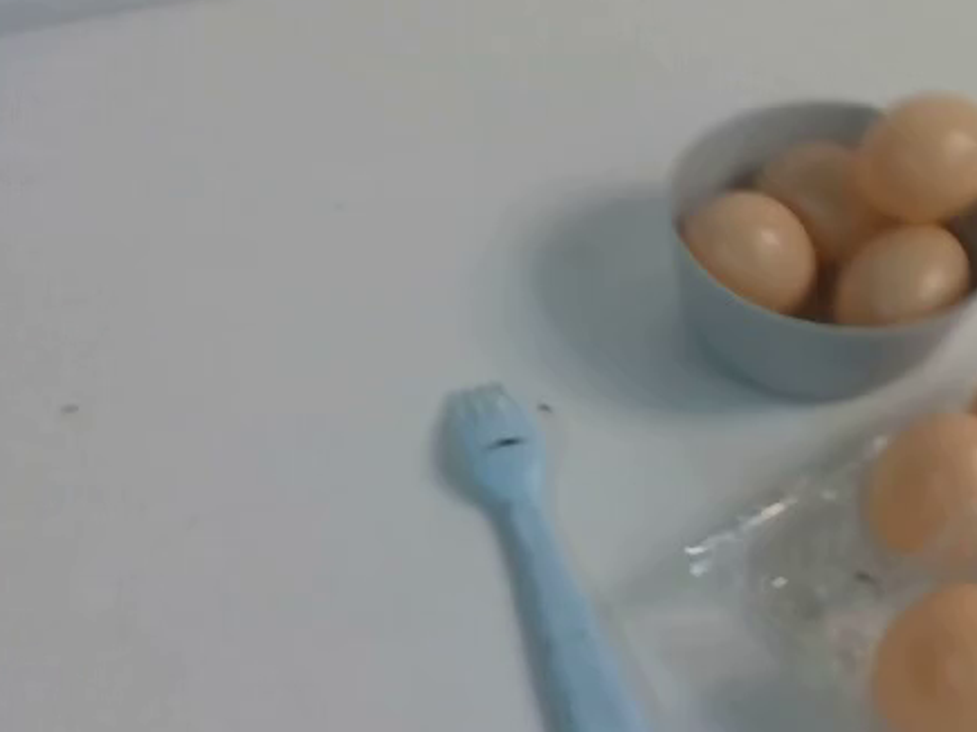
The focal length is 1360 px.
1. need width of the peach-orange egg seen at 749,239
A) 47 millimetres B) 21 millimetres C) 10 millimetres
A
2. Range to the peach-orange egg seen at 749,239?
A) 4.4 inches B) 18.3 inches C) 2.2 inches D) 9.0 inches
B
